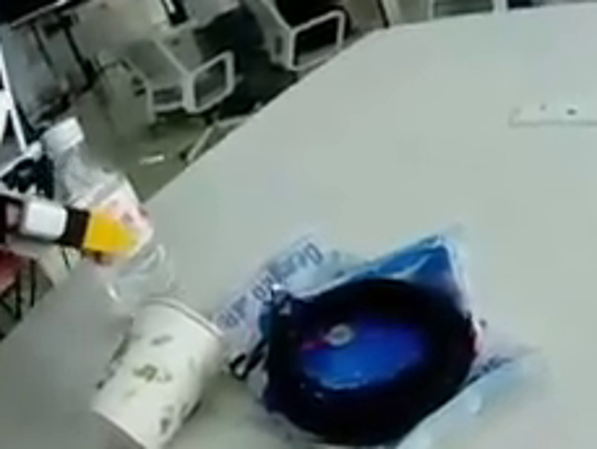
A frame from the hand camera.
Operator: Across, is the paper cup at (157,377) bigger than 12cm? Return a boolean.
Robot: False
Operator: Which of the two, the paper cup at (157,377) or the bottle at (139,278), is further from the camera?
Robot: bottle
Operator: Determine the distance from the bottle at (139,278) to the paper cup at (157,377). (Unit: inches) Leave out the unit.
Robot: 6.0
